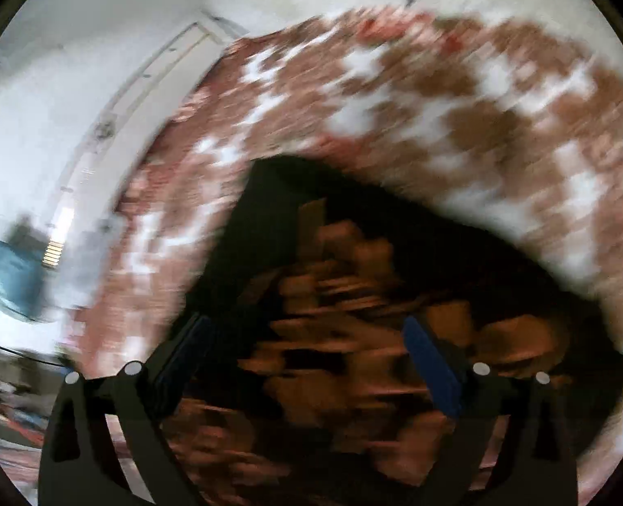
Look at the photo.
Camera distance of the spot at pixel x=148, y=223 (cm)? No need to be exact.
52 centimeters
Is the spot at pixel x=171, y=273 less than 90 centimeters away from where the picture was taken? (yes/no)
yes
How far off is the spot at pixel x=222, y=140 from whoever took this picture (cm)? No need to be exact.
50 centimeters
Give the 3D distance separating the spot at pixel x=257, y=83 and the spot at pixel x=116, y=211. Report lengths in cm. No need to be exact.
57 centimeters
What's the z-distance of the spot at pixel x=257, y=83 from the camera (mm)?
532 millimeters
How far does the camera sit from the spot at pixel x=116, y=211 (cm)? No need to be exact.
60 centimeters
